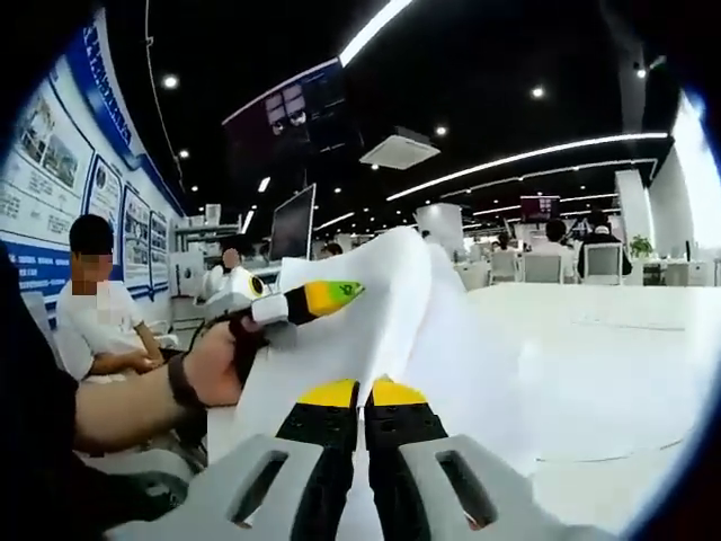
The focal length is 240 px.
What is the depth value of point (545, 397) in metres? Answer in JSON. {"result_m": 0.16}
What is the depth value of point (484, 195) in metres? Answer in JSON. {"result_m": 5.01}
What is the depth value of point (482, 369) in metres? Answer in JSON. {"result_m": 0.25}
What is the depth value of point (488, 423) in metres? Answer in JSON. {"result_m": 0.15}
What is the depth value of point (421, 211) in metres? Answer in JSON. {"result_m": 5.37}
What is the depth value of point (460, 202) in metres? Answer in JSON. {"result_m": 5.22}
